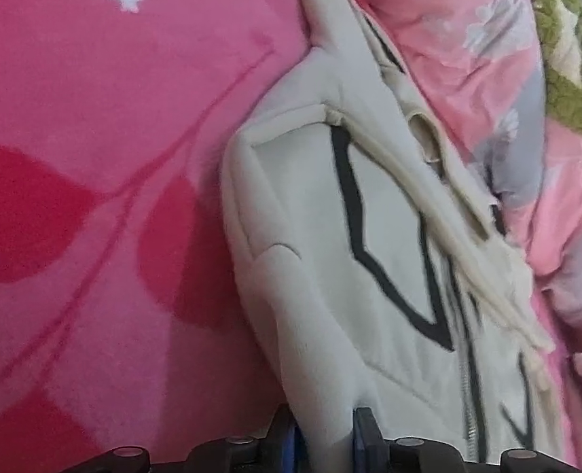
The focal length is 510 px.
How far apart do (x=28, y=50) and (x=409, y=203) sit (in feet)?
0.921

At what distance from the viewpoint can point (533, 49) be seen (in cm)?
58.2

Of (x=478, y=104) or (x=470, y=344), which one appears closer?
(x=470, y=344)

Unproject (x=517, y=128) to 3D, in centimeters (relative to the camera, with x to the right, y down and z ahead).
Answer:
(30.0, -15.2, 62.7)

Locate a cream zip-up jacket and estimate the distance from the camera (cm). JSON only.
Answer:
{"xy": [392, 287], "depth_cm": 27.0}

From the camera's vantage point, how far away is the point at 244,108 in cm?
23.3

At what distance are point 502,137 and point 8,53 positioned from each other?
2.060ft

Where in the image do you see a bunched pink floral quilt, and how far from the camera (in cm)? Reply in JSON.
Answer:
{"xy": [460, 22], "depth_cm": 55.3}

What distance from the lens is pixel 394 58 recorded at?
1.547 feet

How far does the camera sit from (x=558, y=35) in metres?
0.578

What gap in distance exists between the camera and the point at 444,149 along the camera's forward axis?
0.476m

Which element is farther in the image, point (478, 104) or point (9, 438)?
point (478, 104)

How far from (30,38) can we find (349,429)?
15.6 centimetres

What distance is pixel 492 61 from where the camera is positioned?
1.935ft

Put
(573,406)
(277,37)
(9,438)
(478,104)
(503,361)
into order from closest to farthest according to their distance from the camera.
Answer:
1. (9,438)
2. (277,37)
3. (503,361)
4. (478,104)
5. (573,406)

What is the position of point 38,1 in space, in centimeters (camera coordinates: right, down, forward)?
(-8.7, -8.3, 14.7)

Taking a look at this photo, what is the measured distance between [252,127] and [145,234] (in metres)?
0.079

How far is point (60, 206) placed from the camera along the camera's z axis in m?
0.135

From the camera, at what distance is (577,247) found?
0.728 meters
